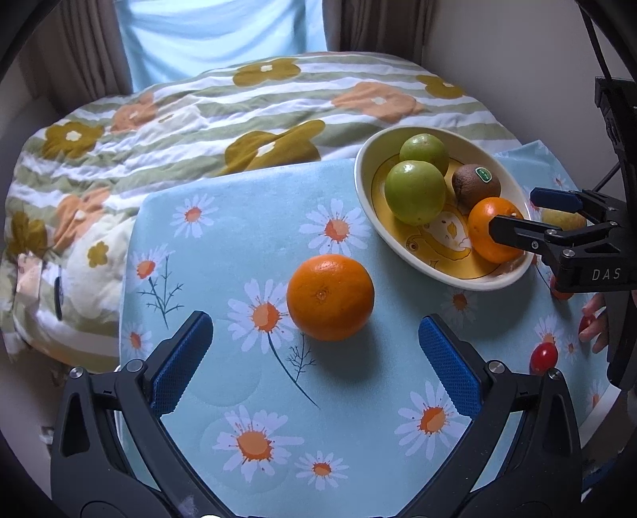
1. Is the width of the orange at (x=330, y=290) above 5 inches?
no
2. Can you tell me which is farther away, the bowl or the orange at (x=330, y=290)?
bowl
